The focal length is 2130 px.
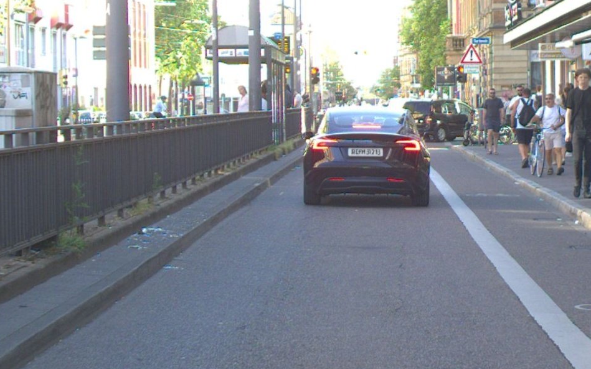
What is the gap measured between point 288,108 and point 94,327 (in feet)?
127

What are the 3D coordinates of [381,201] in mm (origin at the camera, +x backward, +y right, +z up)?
(-30009, 1213, -243)

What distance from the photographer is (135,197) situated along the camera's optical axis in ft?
69.0

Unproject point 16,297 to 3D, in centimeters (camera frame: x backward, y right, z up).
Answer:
(-1418, -184, -74)

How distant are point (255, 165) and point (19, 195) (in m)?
23.9

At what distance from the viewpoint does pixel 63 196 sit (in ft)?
54.3

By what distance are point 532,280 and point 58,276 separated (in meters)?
5.52

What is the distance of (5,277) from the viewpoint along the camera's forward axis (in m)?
14.1

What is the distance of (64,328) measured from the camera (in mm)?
13574

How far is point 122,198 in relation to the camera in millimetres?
20187

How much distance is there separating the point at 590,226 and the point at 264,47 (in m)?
23.9

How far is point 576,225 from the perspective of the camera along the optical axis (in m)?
29.5

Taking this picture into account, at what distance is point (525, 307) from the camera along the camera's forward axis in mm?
17126

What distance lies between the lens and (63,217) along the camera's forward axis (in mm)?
16591

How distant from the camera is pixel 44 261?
617 inches

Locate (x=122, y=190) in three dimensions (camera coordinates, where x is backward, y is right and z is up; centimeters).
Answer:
(-2007, -162, -6)
